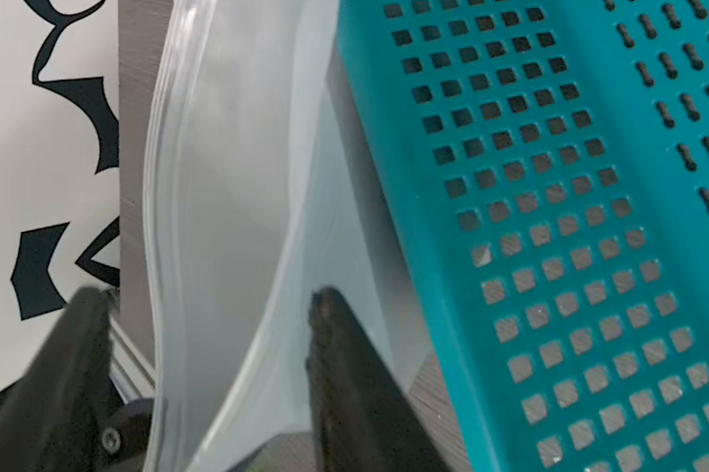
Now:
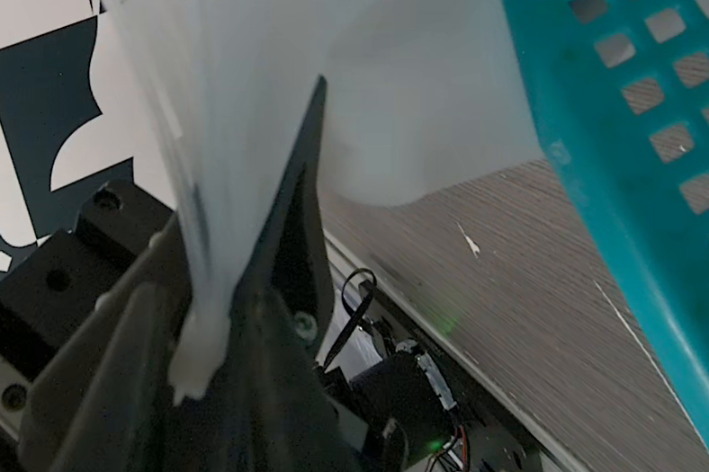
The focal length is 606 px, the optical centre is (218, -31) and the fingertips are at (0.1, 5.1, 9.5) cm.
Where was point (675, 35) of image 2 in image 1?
[515, 253]
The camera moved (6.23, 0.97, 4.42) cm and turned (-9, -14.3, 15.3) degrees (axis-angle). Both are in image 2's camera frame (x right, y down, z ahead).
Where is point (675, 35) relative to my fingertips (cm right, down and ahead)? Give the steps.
In image 1: (515, 253)
Lens distortion: small
With the camera's turn undone = (515, 253) rotated by (9, 14.3, -15.3) degrees = (774, 67)
Disparity in x = 774 - 675 = 99 px
Pixels from centre = 774 - 218 = 556 px
Depth = (focal length * move right - pixels from centre * move ahead) / disparity = (606 * 6.23 - 556 * 4.42) / 99 = (3775.38 - 2457.52) / 99 = 1317.86 / 99 = 13.3 cm
Right of the camera = (x - centre x) * depth / focal length = (675 - 218) * 13.3 / 606 = 10.0 cm
Down from the camera = (y - centre y) * depth / focal length = (35 - (-31)) * 13.3 / 606 = 1.4 cm
Offset = (right, down, depth) - fingertips = (10.0, 1.4, 13.3) - (0.1, 5.1, 9.5) = (9.9, -3.7, 3.8) cm
Between the fingers? no
